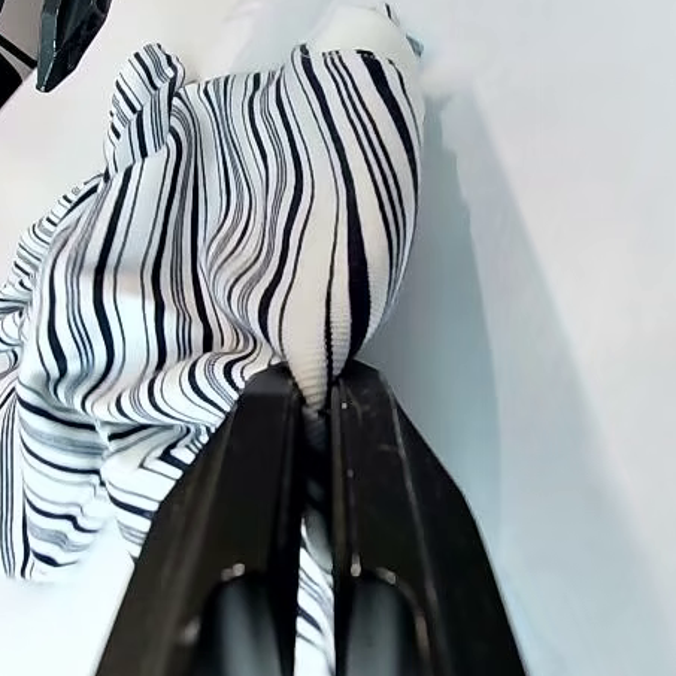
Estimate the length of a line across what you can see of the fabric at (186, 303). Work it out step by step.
Physical size ≈ 22.3 cm
Opposite edges: (25, 577), (338, 48)
Apparent size = sqrt((338 - 25)^2 + (577 - 48)^2) = 615 px
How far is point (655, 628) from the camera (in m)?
0.09
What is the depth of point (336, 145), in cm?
12.1
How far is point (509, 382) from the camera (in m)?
0.12
